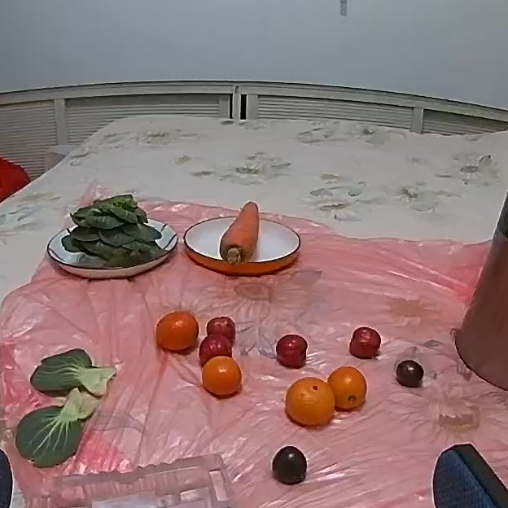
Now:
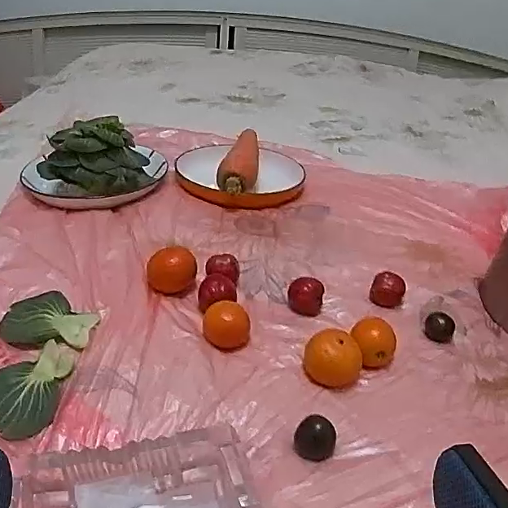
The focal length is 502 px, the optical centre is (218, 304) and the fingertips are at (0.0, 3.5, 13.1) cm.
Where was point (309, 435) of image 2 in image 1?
[283, 463]
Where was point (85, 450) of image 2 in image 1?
[101, 473]
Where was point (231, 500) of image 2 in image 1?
out of view
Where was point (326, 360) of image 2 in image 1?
[303, 403]
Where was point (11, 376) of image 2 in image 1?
[42, 417]
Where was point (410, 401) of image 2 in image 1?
[377, 436]
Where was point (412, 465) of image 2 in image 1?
[372, 486]
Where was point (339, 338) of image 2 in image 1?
[314, 385]
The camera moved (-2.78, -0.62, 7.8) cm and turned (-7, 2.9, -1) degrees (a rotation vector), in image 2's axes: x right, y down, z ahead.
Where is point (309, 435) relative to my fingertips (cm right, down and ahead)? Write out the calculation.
In image 1: (283, 463)
Lens distortion: small
With the camera's turn undone = (283, 463) rotated by (7, -2.9, 1) degrees = (254, 398)
Disparity in x = 254 - 309 = -55 px
Pixels from centre = 254 - 218 = 36 px
Depth = (focal length * move right - pixels from centre * move ahead) / disparity = (502 * (-2.78) - 36 * 7.8) / (-55) = (-1395.56 - 280.8) / (-55) = -1676.36 / (-55) = 30.5 cm
Right of the camera ≈ 5.7 cm
Down from the camera ≈ 8.3 cm
Offset = (right, down, depth) - fingertips = (5.7, 8.3, 30.5) - (0.0, 3.5, 13.1) = (5.7, 4.8, 17.4) cm
Between the fingers? no
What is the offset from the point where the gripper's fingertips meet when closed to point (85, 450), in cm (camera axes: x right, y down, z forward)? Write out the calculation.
In image 1: (101, 473)
Lens distortion: too large to triangulate
Depth by eye ≈ 29.0 cm
Right of the camera ≈ -8.1 cm
Down from the camera ≈ 9.0 cm
Offset = (right, down, depth) - fingertips = (-8.1, 9.0, 29.0) - (0.0, 3.5, 13.1) = (-8.1, 5.5, 15.9) cm
Between the fingers? no
